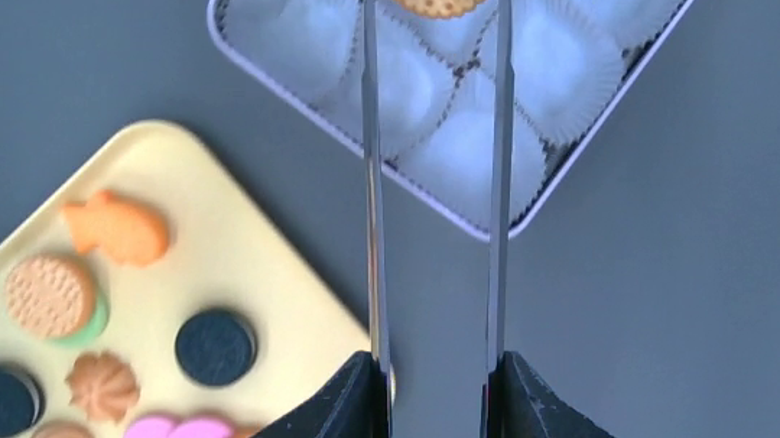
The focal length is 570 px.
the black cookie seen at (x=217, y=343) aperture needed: 4.7 centimeters.
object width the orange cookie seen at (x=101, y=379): 4.1 centimeters.
